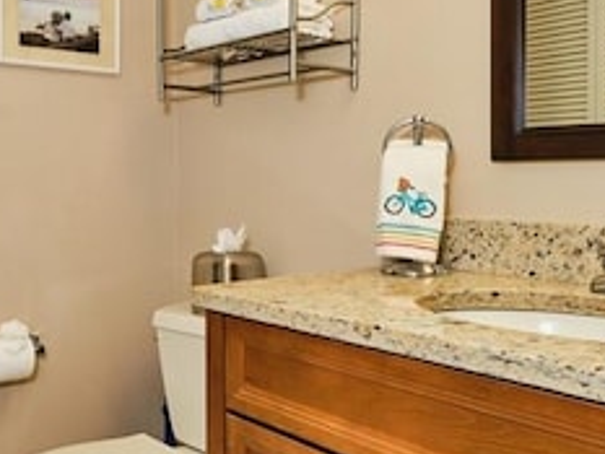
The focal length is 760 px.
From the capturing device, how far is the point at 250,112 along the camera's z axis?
6.63ft

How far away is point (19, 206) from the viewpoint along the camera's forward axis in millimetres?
1942

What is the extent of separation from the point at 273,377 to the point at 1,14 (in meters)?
1.26

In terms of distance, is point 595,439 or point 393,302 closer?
point 595,439

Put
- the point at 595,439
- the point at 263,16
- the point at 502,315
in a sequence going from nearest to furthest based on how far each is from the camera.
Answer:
1. the point at 595,439
2. the point at 502,315
3. the point at 263,16

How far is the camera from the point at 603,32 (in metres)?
1.40

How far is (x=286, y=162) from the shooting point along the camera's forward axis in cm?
194

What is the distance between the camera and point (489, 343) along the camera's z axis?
0.94 metres

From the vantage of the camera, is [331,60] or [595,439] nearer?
[595,439]

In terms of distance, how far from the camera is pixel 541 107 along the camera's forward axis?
1.46 meters

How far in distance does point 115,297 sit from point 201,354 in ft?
1.66

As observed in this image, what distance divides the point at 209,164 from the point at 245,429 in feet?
3.47

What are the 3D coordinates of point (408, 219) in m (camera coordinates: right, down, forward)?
(0.19, -0.02, 1.55)

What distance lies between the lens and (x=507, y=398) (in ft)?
3.08

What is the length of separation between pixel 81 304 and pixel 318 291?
40.9 inches

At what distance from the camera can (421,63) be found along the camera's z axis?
1630 millimetres

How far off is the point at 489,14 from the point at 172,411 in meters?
1.14

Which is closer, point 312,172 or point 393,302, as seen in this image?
point 393,302

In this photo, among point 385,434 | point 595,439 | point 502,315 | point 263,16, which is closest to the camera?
point 595,439

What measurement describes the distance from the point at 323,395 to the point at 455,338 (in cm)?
24

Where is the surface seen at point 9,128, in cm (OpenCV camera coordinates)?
(-79, -26, 190)

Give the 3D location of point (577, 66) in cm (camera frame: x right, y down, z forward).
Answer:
(46, -29, 142)

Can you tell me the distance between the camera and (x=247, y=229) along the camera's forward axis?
2043 millimetres
